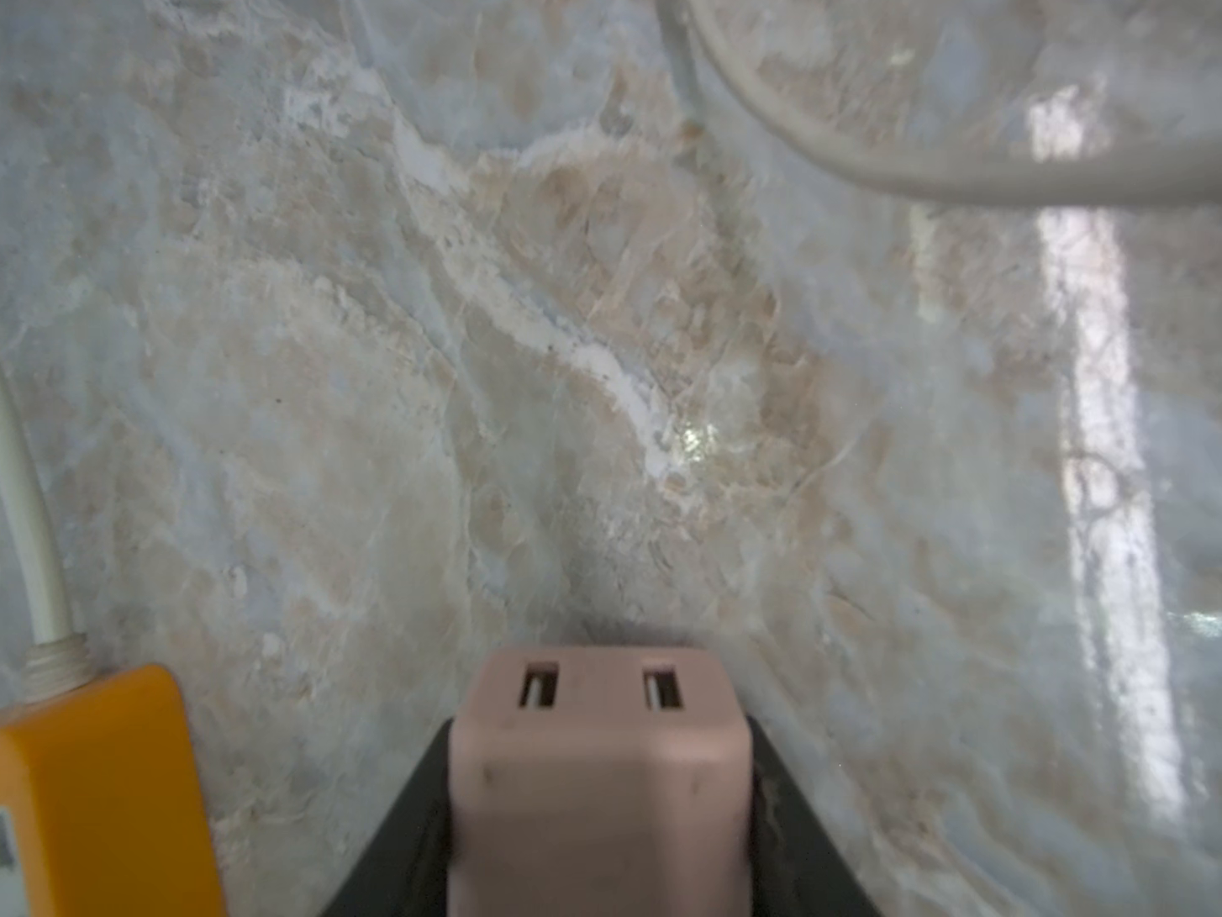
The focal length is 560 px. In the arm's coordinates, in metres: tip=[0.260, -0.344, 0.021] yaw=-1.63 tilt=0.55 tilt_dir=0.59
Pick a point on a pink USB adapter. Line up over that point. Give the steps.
Pink USB adapter: pixel (596, 747)
Spot straight below the gripper: (601, 741)
Offset right in the image ~ 0.007 m
Offset up in the image ~ 0.012 m
Image right, in the arm's axes = (cos(yaw), sin(yaw)) = (cos(-1.63), sin(-1.63)) = (-0.059, -0.998)
Image up, in the arm's axes = (-sin(yaw), cos(yaw)) = (0.998, -0.059)
Move = offset right * image right + offset up * image up = 0.007 * (-0.059, -0.998) + 0.012 * (0.998, -0.059) = (0.012, -0.008) m
Goal = tip + move = (0.260, -0.344) + (0.012, -0.008) = (0.272, -0.352) m
Distance to move = sqrt(0.012**2 + (-0.008)**2) = 0.014 m
Lined up to begin with (within 0.02 m)? 0.014 < 0.02, so yes
